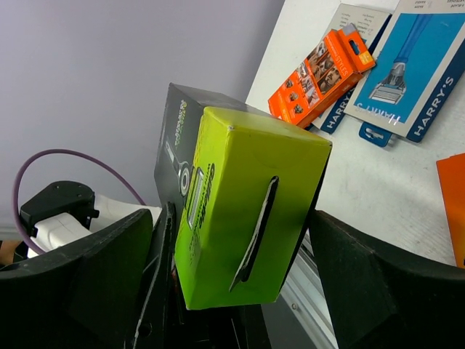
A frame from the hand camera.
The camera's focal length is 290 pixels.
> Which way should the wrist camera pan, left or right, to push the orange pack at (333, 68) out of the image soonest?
left
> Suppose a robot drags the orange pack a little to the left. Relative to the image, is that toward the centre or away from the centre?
toward the centre
